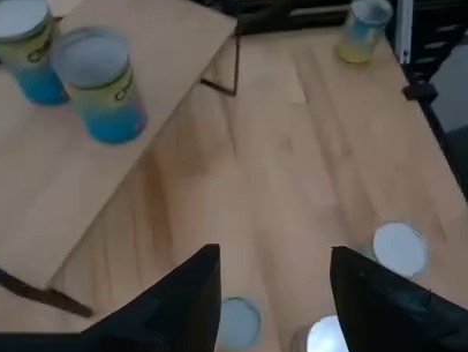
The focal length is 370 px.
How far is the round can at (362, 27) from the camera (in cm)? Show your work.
Physical span: about 6.2 cm
Opposite edges: (345, 22), (381, 34)
Apparent span = sqrt((381 - 345)^2 + (34 - 22)^2) = 38 px
Depth = focal length * physical span / apparent span = 370 * 6.2 / 38 = 60.4 cm
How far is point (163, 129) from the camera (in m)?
0.423
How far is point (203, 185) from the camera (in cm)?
55.2
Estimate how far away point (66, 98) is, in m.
0.421
